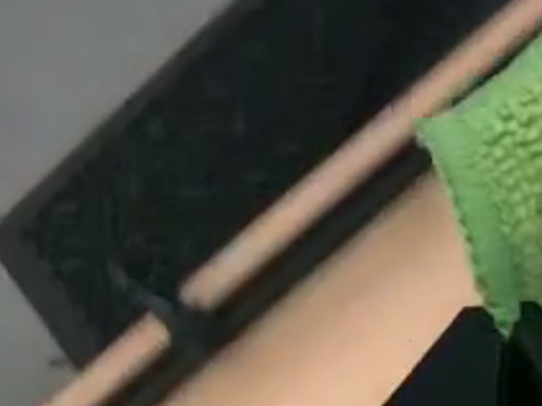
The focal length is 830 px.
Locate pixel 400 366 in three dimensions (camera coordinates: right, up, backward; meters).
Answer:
(0.068, -0.085, -0.427)

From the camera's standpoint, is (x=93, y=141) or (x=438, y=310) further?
(x=93, y=141)

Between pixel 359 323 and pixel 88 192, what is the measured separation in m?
0.499

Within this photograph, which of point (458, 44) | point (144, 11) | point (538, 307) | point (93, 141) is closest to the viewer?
point (538, 307)

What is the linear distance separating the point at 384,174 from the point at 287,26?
432 millimetres

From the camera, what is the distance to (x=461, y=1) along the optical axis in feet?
2.562

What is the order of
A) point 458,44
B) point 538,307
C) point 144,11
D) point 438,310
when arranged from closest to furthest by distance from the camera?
point 538,307 → point 438,310 → point 458,44 → point 144,11

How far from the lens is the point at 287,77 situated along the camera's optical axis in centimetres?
83.2

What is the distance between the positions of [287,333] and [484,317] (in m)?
0.365

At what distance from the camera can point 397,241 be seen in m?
0.449

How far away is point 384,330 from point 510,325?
0.347 m

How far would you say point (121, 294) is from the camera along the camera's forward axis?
2.728 ft

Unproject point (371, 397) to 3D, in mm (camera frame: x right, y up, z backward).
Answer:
(54, -101, -428)

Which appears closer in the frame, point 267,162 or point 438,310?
point 438,310

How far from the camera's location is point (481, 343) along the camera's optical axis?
8.8 cm

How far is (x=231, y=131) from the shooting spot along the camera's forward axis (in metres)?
0.839

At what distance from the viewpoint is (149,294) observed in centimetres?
45.2

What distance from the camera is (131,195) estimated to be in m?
0.861

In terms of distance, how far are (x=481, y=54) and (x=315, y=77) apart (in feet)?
1.225

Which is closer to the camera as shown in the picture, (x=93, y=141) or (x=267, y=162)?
(x=267, y=162)

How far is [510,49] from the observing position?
0.449 meters

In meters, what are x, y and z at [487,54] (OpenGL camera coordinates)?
(0.122, 0.083, -0.452)

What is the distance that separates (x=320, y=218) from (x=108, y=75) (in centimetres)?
129.9
